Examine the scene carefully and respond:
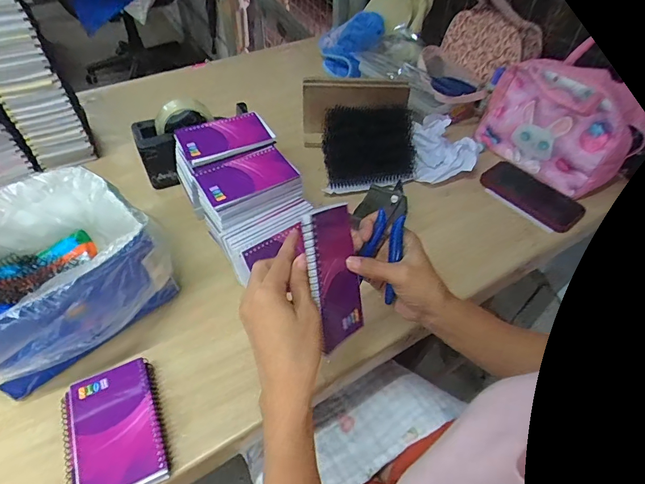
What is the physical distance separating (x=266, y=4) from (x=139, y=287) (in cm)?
191.4

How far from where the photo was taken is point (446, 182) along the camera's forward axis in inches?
29.49

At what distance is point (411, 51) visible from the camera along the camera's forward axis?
104.8 cm

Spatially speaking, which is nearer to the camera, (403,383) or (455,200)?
(403,383)

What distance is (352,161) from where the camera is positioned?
77.9cm

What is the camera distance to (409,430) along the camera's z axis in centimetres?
60.0

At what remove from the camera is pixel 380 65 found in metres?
0.92

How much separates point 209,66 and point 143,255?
2.371ft

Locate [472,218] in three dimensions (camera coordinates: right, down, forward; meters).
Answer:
(0.264, -0.041, 0.702)

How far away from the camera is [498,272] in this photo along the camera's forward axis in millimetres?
630

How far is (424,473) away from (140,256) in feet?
1.22

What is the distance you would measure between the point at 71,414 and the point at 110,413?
39 mm

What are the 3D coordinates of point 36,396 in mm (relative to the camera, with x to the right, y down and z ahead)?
(-337, 182, 469)

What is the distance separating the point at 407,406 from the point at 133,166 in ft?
2.14

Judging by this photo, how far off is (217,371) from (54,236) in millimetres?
304

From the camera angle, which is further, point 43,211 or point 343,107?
point 343,107

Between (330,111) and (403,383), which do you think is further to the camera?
(330,111)

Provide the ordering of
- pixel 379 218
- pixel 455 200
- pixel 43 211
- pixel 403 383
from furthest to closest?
pixel 455 200 > pixel 403 383 > pixel 43 211 > pixel 379 218

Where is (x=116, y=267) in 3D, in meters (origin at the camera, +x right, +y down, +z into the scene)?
(-0.220, 0.028, 0.427)

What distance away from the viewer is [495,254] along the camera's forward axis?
651mm

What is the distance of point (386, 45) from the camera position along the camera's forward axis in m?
1.04

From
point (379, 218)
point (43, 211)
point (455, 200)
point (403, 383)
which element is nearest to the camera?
point (379, 218)

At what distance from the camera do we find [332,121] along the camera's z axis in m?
0.76
